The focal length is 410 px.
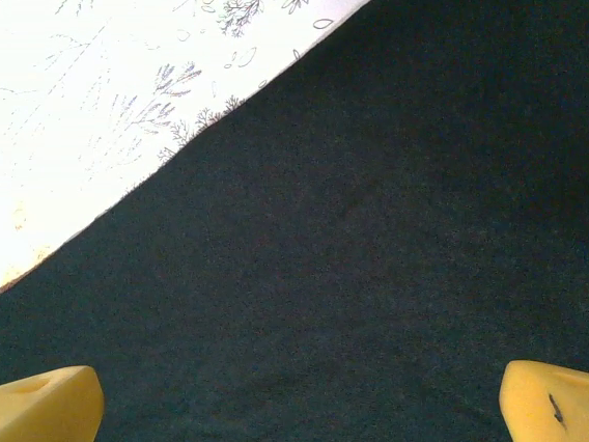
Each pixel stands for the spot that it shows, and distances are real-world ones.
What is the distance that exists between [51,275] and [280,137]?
180mm

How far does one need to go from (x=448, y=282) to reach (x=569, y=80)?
0.07m

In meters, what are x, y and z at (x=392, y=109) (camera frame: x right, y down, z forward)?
(0.036, -0.041, 0.148)

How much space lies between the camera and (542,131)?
127 mm

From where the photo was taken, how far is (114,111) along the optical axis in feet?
0.70

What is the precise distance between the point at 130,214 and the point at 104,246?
28mm

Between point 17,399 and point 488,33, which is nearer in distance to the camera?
point 17,399

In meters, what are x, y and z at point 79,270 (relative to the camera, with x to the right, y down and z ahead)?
(-0.127, 0.029, 0.237)

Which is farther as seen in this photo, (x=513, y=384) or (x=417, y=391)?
(x=417, y=391)

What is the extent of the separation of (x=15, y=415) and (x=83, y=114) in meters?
0.20

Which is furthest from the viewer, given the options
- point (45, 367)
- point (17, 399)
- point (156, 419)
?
point (45, 367)

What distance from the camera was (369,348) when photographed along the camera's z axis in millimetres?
159

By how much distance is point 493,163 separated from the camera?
5.29 inches

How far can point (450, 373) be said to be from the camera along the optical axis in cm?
14.5

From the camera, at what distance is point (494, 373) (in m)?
0.14

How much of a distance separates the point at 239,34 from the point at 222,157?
5.3 cm

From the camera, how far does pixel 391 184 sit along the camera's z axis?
15.1 centimetres

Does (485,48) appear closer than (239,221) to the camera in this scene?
Yes

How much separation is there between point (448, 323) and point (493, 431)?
0.132 ft

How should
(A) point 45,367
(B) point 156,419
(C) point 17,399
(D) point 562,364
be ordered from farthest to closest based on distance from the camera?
(A) point 45,367 > (B) point 156,419 > (D) point 562,364 > (C) point 17,399

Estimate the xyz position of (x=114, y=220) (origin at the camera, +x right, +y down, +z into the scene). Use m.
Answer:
(-0.098, 0.000, 0.220)

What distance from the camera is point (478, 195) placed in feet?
0.45

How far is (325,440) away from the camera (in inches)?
6.76
